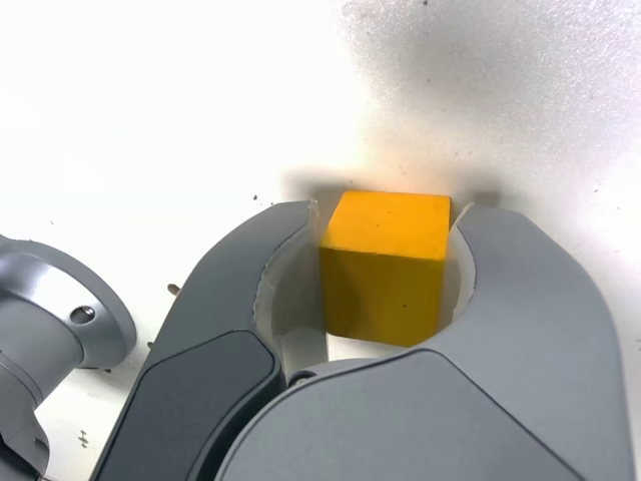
Pixel (615, 399) — depth?
(a) 1.1 inches
(b) 4.0 inches
(c) 2.1 inches
Answer: c
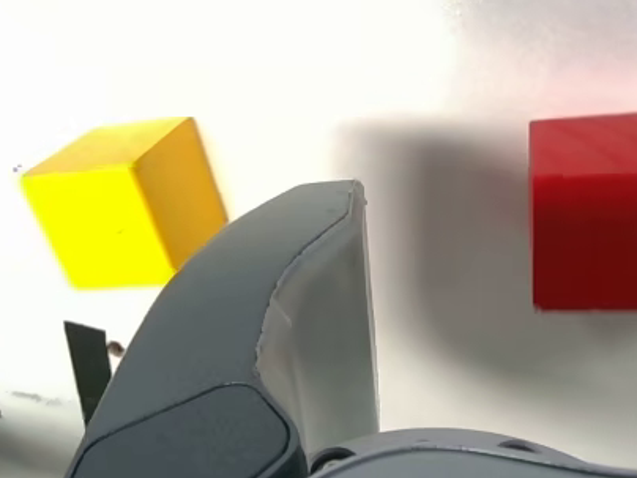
The red cube located at (618, 210) — depth?
(a) 2.0 inches
(b) 5.5 inches
(c) 2.8 inches
(d) 3.9 inches
Answer: b
